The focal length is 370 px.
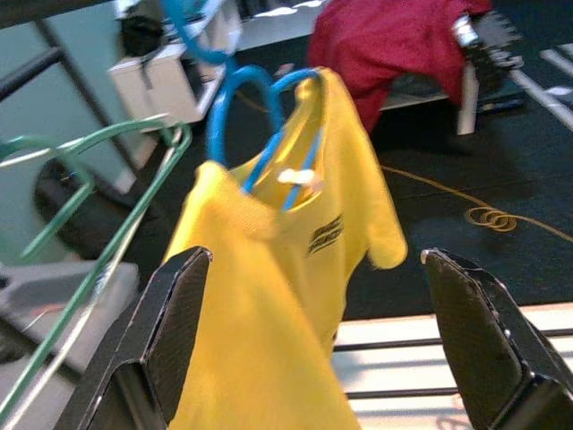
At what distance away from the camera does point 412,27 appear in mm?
1170

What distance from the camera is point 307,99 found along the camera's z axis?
31.1cm

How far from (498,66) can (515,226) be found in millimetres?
470

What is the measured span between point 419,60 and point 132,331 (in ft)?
4.086

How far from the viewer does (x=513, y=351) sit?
7.0 cm

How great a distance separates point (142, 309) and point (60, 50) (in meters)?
0.564

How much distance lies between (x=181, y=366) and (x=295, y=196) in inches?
9.42

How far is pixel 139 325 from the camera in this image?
7.3 centimetres

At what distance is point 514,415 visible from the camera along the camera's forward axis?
0.232 feet

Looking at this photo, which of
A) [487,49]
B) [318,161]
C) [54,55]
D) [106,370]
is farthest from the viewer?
[487,49]

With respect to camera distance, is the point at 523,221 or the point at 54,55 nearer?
the point at 54,55

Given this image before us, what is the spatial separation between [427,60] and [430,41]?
6.0cm

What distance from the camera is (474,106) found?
1383mm

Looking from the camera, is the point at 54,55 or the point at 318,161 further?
the point at 54,55

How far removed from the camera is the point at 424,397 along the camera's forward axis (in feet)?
2.762

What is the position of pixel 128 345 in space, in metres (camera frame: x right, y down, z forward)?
(-0.031, 0.025, 0.069)

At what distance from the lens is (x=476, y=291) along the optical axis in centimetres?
8.4

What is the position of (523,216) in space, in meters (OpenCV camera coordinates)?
(0.715, 0.005, 1.122)

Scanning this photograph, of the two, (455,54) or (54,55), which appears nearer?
(54,55)

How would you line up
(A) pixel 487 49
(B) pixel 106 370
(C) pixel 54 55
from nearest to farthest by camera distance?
(B) pixel 106 370 < (C) pixel 54 55 < (A) pixel 487 49

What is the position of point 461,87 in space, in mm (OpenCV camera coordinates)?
(533, -399, 1139)

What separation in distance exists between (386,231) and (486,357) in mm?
428

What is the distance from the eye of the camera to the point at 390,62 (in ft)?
3.725
